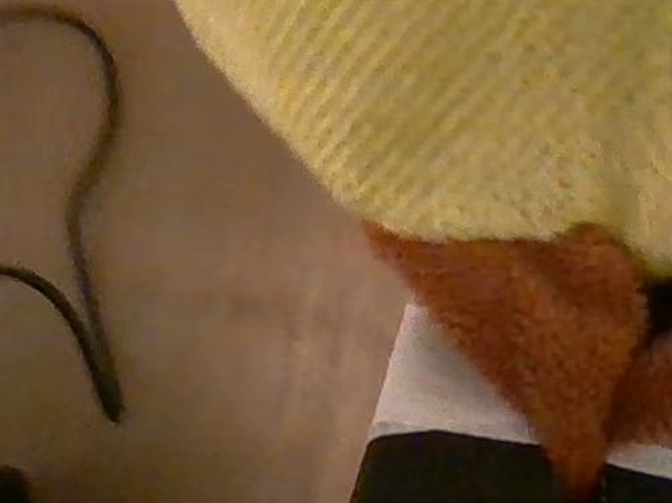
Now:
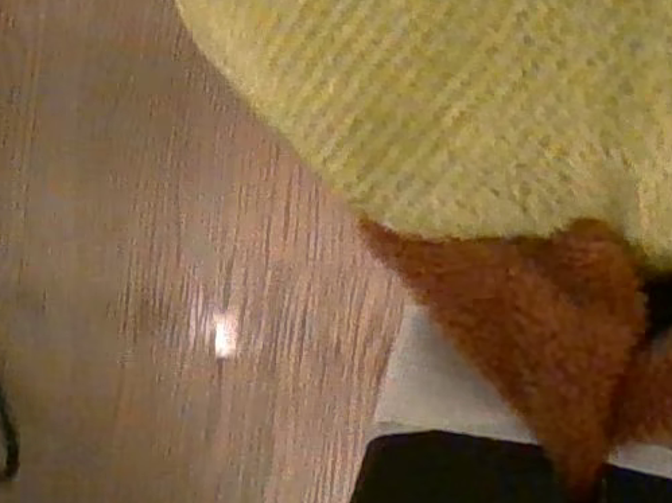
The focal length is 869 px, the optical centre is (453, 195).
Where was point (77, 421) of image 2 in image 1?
[174, 392]
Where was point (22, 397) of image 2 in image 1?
[131, 370]
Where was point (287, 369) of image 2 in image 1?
[348, 359]
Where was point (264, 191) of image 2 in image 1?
[339, 211]
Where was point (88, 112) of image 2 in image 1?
[206, 145]
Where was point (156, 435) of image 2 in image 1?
[238, 407]
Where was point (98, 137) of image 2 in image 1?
[212, 164]
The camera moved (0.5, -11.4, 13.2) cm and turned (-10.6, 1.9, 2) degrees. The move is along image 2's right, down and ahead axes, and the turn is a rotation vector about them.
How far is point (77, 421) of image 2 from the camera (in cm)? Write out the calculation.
Same point in image 1: (174, 392)
Lens distortion: small
Corrected for the turn = (174, 392) rotated by (10.6, -1.9, -2) degrees = (154, 239)
Disparity in y = 239 - 421 = -182 px
Pixels from centre = 239 - 195 = 44 px
Depth = (focal length * move down - pixels from centre * move ahead) / disparity = (869 * (-11.4) - 44 * 13.2) / (-182) = (-9906.6 - 580.8) / (-182) = -10487.4 / (-182) = 57.6 cm
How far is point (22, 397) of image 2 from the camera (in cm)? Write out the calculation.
Same point in image 1: (131, 370)
Lens distortion: small
Corrected for the turn = (131, 370) rotated by (10.6, -1.9, -2) degrees = (108, 220)
Disparity in y = 220 - 397 = -177 px
Pixels from centre = 220 - 195 = 25 px
Depth = (focal length * move down - pixels from centre * move ahead) / disparity = (869 * (-11.4) - 25 * 13.2) / (-177) = (-9906.6 - 330) / (-177) = -10236.6 / (-177) = 57.8 cm
